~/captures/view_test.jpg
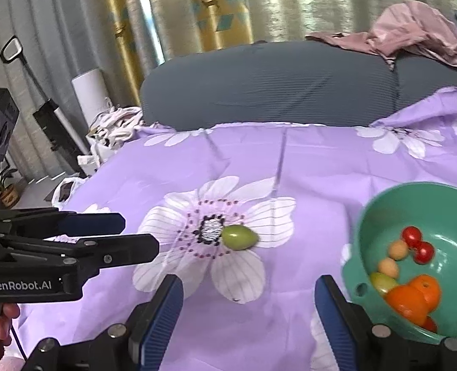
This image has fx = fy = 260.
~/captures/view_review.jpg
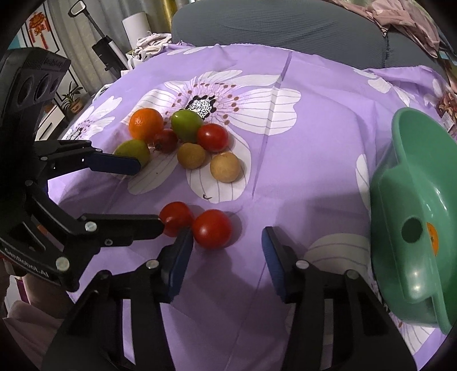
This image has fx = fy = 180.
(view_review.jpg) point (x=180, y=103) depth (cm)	21
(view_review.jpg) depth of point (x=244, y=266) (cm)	11
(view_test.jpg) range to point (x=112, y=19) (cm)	100
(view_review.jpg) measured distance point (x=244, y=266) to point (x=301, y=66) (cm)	37
